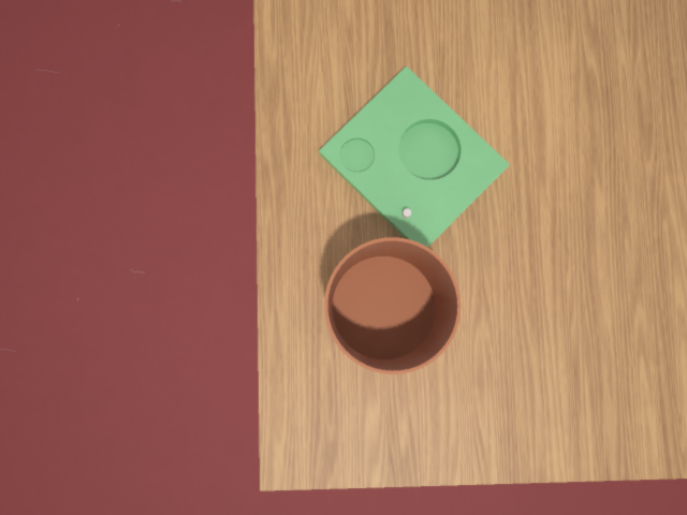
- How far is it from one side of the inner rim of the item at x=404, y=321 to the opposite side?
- 3.4 inches
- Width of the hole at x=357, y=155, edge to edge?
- 1.1 inches
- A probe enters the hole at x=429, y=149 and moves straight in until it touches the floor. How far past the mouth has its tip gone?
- 0.4 inches
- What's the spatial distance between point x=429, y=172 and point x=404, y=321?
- 5.0 inches
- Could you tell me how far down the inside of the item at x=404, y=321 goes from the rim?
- 3.3 inches
